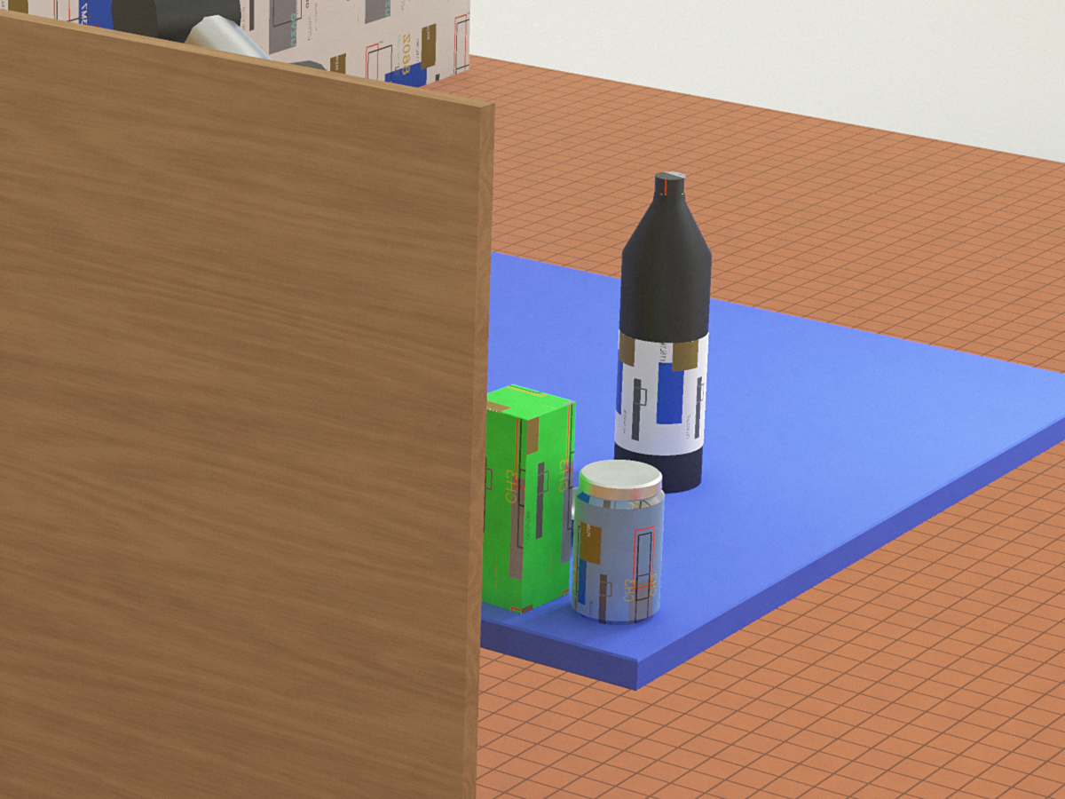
how far away is the spot at pixel (277,154) from the jar seen at (618,542)
[1] 0.29 meters
[2] 0.54 meters
-> 2
Depth to the jar seen at (618,542), please.
[1] 0.85 meters
[2] 1.69 meters
[3] 3.37 meters
[4] 0.43 meters
-> 3
How far away from the viewer does the box seen at (527,498) sit?
[1] 0.86 meters
[2] 1.70 meters
[3] 3.39 meters
-> 3
Of the spot at pixel (685,425) and the spot at pixel (277,154), which is a longer way from the camera?
[1] the spot at pixel (685,425)
[2] the spot at pixel (277,154)
-> 1
At what distance from the camera does the bottle seen at (664,340) appear?
[1] 3.69 meters
[2] 6.25 meters
-> 1
